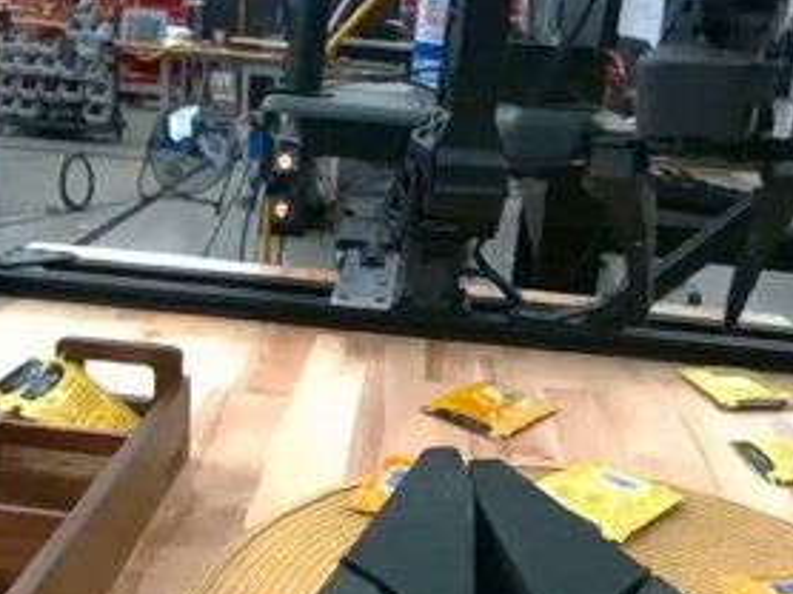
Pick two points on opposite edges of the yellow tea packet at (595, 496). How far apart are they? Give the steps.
Real size: about 6.6 cm
Edge pixels: (546, 477), (652, 519)
Apparent size = sqrt((652 - 546)^2 + (519 - 477)^2) = 114 px
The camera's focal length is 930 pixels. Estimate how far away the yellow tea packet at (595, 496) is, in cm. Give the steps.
Depth = focal length * real size / apparent size = 930 * 6.6 / 114 = 53.8 cm
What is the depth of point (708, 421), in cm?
67.7
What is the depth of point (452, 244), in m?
0.78
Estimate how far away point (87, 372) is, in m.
0.53
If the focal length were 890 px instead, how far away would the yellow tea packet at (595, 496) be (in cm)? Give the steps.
Depth = focal length * real size / apparent size = 890 * 6.6 / 114 = 51.5 cm
